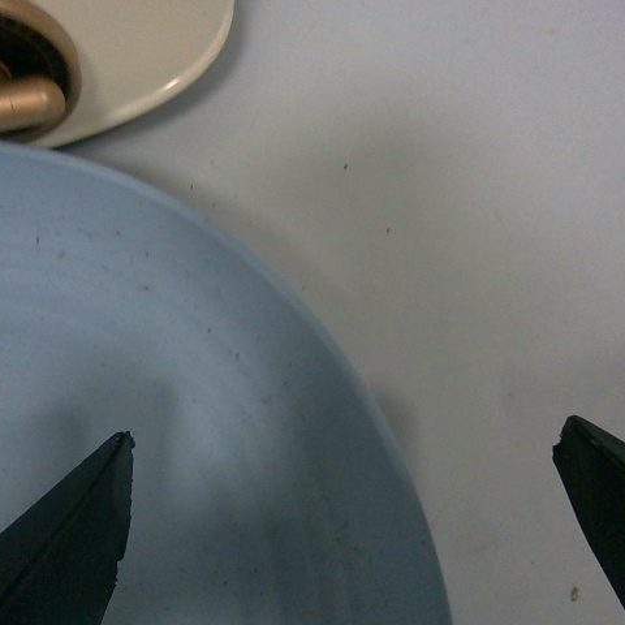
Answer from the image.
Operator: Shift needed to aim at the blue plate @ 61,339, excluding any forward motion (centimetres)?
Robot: 6.2cm left, 0.2cm up.
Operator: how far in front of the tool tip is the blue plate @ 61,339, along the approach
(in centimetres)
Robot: 3.1cm.
